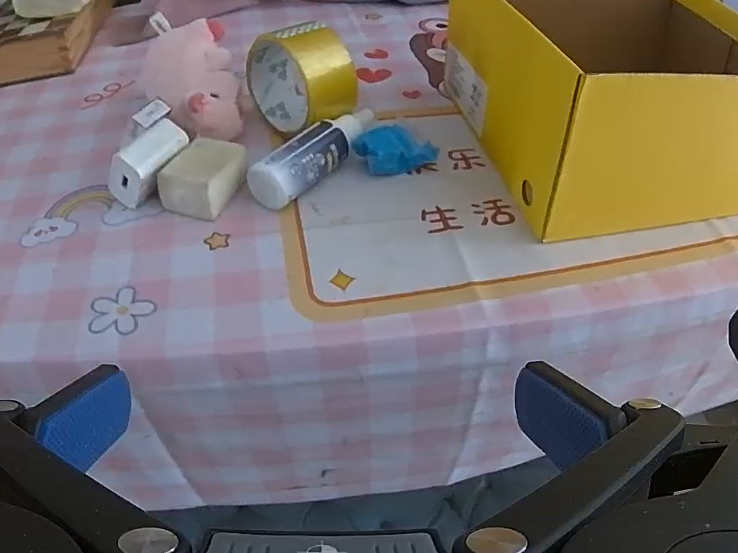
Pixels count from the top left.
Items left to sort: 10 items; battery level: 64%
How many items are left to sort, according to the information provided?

10 items

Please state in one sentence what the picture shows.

The picture shows a robotic gripper in front of a table on which assorted small items and an open box have been placed.

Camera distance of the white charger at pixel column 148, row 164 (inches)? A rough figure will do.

15 inches

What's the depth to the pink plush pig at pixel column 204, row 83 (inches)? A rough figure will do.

17 inches

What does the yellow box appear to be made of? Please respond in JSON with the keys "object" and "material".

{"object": "yellow box", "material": "cardboard"}

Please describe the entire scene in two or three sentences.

A table is covered with a checked cloth decorated with cartoon drawings and Chinese characters. Several items, including a plush toy, a roll of tape, a bottle and a crumpled blue item, are grouped towards the left and centre, while an open box stands on the right. The two jaws of a gripper are visible along the lower part of the view.

